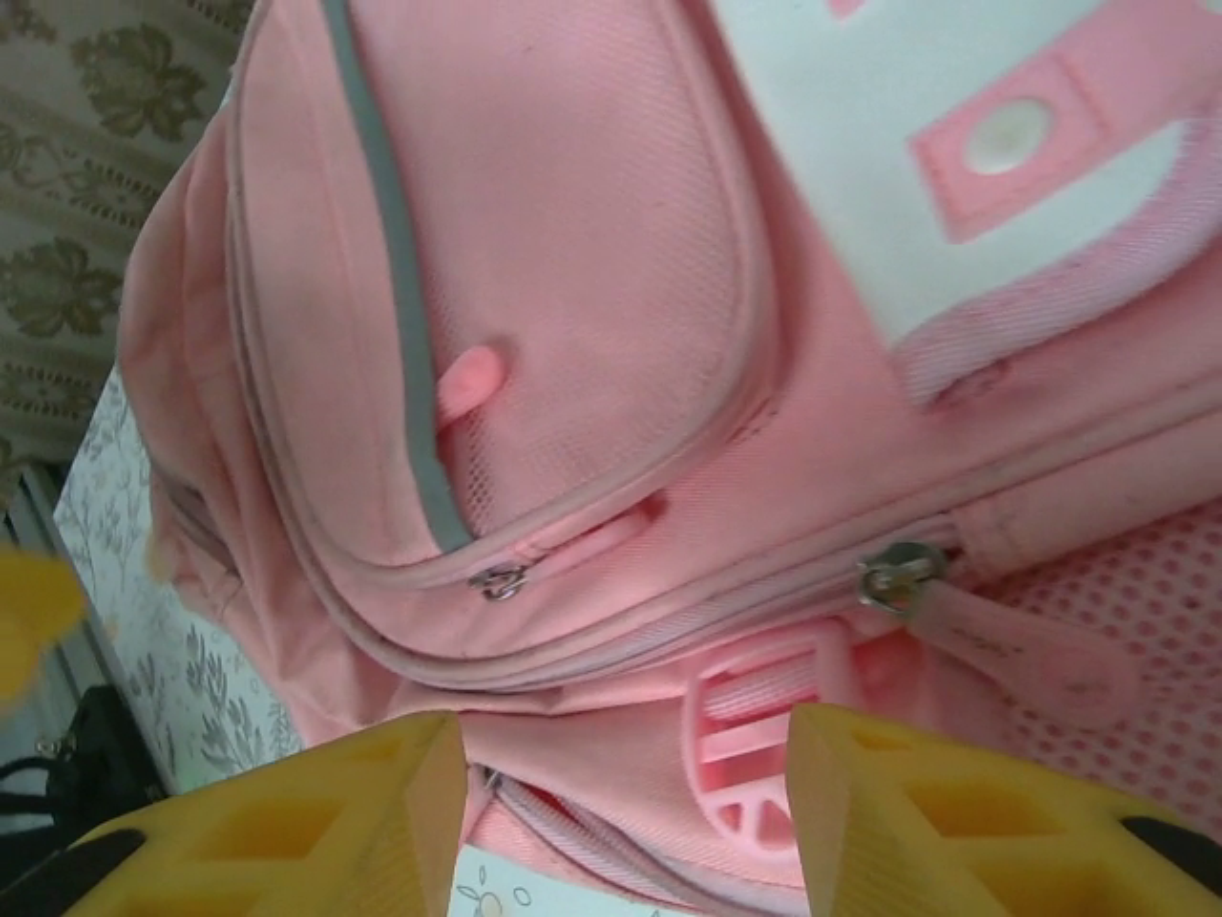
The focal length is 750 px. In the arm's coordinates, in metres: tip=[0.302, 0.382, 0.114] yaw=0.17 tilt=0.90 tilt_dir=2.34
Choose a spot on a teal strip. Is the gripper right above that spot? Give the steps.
Teal strip: pixel (443, 516)
Going straight down, the gripper lands at: (777, 716)
Error right in the image ≈ -0.077 m
Error up in the image ≈ 0.044 m
Image right, in the arm's axes = (cos(yaw), sin(yaw)) = (cos(0.17), sin(0.17)) = (0.986, 0.169)
Image up, in the arm's axes = (-sin(yaw), cos(yaw)) = (-0.169, 0.986)
Move = error right * image right + error up * image up = -0.077 * (0.986, 0.169) + 0.044 * (-0.169, 0.986) = (-0.083, 0.030) m
Goal = tip + move = (0.302, 0.382) + (-0.083, 0.030) = (0.219, 0.412) m
Length of the move = sqrt((-0.083)^2 + 0.030^2) = 0.088 m
Lined up (within 0.02 m)? 0.088 >= 0.02, so no
